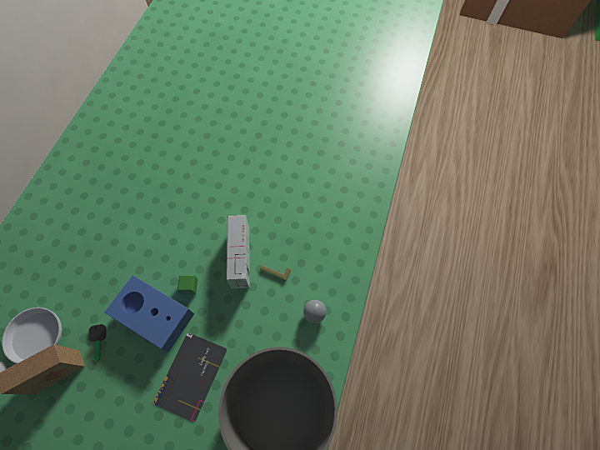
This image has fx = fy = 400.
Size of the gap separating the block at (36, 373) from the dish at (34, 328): 7 millimeters
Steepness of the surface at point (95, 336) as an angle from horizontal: 1°
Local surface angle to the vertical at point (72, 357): 0°
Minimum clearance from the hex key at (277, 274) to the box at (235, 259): 14 millimeters
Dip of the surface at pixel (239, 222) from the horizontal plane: 0°
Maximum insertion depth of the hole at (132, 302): 11 millimeters
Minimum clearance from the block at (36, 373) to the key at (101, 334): 13 millimeters
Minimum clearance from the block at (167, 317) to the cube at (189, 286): 12 millimeters
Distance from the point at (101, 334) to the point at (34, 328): 82 millimeters
